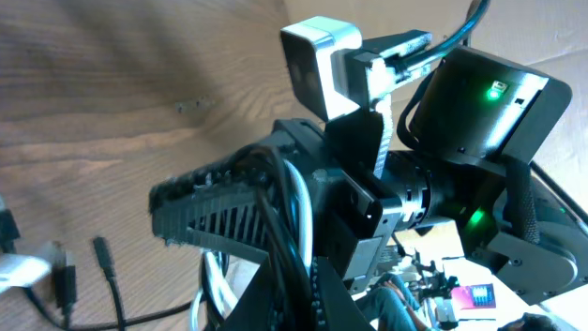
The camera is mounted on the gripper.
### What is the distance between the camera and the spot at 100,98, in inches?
11.4 in

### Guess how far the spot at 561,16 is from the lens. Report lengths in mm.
672 mm

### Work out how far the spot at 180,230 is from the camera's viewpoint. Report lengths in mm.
144 mm

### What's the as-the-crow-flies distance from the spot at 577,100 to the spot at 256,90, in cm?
74.9 cm

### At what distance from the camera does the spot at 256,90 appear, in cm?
58.7 cm

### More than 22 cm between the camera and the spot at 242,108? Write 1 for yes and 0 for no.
1

